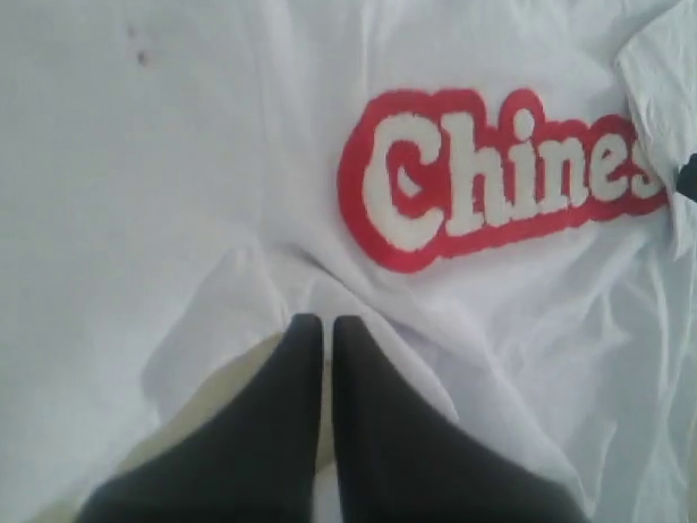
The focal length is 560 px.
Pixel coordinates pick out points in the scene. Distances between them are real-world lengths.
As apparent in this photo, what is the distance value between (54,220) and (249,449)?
0.518 ft

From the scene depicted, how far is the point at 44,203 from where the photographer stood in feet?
0.618

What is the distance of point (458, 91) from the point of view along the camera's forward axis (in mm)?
281

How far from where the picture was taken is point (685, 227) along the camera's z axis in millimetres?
418

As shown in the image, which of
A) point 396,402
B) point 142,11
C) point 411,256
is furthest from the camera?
point 411,256

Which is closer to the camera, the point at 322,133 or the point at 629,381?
the point at 322,133

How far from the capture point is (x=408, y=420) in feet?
0.241

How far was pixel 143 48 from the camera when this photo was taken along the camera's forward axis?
0.201 m

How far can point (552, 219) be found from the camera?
335 millimetres

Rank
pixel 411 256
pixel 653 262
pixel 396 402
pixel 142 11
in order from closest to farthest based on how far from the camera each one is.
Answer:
pixel 396 402 < pixel 142 11 < pixel 411 256 < pixel 653 262

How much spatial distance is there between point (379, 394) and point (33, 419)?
0.526 feet

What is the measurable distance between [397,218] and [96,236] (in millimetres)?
134

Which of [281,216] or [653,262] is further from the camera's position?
[653,262]

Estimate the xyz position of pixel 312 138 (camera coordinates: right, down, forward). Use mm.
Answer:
(-16, -54, 241)

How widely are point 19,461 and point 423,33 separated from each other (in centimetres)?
24.1

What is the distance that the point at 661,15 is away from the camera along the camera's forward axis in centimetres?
37.6

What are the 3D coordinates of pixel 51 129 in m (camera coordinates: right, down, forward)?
(-0.100, -0.044, 0.186)

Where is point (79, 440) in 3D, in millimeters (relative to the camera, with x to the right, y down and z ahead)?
(-96, 64, 203)

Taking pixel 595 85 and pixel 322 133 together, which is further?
pixel 595 85

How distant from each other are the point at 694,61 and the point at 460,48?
0.756 feet

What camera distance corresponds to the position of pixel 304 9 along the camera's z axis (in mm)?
231

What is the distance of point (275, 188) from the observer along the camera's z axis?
0.236 meters

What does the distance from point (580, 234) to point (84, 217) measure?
28.5 centimetres
